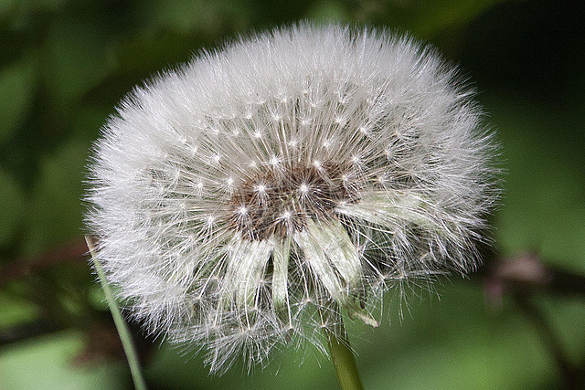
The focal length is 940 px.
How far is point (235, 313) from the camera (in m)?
0.10
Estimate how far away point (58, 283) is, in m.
0.13
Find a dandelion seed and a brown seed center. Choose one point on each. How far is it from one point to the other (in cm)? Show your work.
Dandelion seed: pixel (287, 186), depth: about 10.1 cm
Brown seed center: pixel (289, 198), depth: about 10.0 cm
Offset across the image: about 0.1 cm
Depth offset = 10.1 - 10.0 = 0.1 cm
Distance = sqrt(offset across the image^2 + depth offset^2) = sqrt(0.1^2 + 0.1^2) = 0.1 cm
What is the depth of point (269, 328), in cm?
10.1
